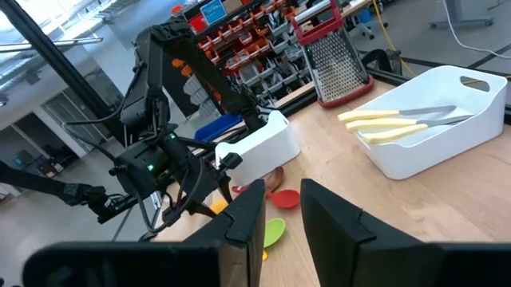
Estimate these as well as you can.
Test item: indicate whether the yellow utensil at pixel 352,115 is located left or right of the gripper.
Looks like right.
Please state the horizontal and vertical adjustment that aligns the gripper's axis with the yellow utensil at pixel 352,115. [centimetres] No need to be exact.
It's 16 cm right and 6 cm down in the gripper's frame.
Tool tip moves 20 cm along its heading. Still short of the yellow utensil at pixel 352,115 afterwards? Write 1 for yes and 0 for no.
1
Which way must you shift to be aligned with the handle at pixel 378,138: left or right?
Right!
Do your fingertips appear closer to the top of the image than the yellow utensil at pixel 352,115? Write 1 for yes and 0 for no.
0.
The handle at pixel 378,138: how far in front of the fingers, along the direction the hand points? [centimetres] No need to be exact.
Approx. 26 cm.
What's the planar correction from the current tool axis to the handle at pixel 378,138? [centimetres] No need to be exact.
To center the handle at pixel 378,138 on the tool axis, the gripper moves 17 cm right and 7 cm down.
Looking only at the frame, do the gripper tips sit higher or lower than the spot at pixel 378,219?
The gripper tips are higher in the frame.
